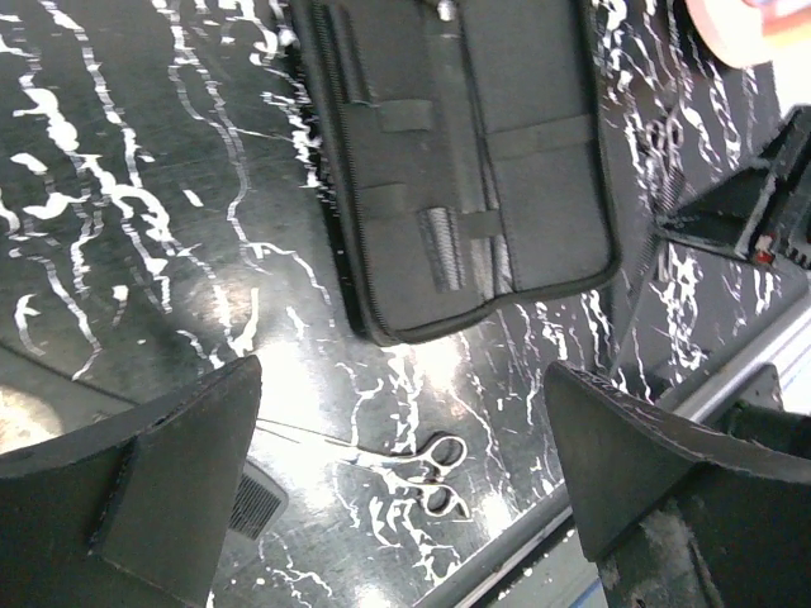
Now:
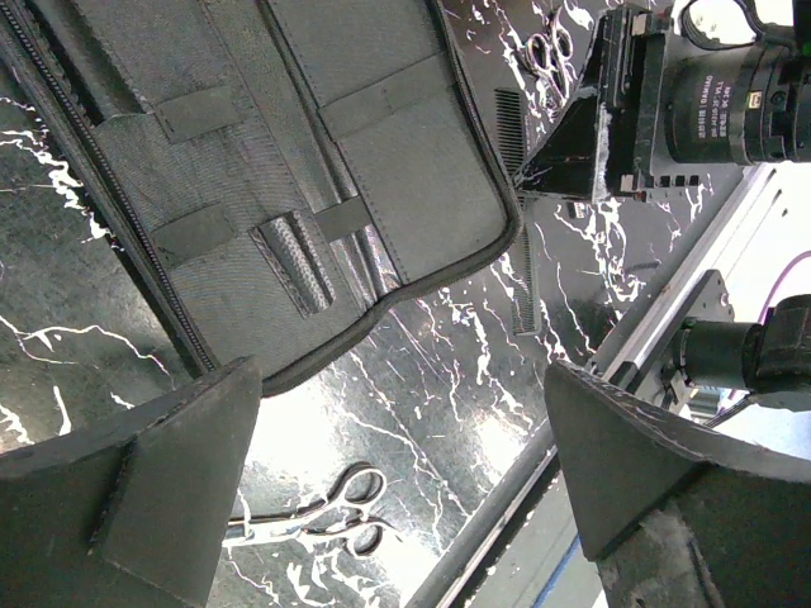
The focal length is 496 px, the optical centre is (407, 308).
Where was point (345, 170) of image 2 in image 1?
[493, 186]
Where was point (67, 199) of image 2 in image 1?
[299, 153]
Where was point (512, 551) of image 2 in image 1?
[548, 561]
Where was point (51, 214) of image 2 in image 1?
[286, 161]
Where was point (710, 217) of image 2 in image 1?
[773, 317]
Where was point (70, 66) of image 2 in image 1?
[339, 60]
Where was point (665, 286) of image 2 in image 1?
[722, 368]
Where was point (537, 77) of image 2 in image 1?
[649, 156]
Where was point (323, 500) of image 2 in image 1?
[412, 453]
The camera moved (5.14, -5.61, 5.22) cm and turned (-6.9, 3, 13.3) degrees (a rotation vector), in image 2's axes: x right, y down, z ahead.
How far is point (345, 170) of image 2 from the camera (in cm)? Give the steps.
Same point in image 1: (493, 186)
Lens distortion: small
Without the rotation = (493, 186) rotated by (6.9, -3, -13.3) degrees = (431, 108)
Parallax in x = 431 - 345 = 86 px
Pixels from centre = 431 - 407 = 24 px
Depth = (focal length * move right - pixels from centre * move ahead) / parallax = (496 * 5.14 - 24 * 5.22) / 86 = (2549.44 - 125.28) / 86 = 2424.16 / 86 = 28.2 cm
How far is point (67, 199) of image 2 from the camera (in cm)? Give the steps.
Same point in image 1: (299, 153)
Lens distortion: small
Without the rotation = (299, 153) rotated by (6.9, -3, -13.3) degrees = (224, 117)
Parallax in x = 224 - 67 = 157 px
Pixels from centre = 224 - 407 = -183 px
Depth = (focal length * move right - pixels from centre * move ahead) / parallax = (496 * 5.14 - (-183) * 5.22) / 157 = (2549.44 - (-955.26)) / 157 = 3504.7 / 157 = 22.3 cm
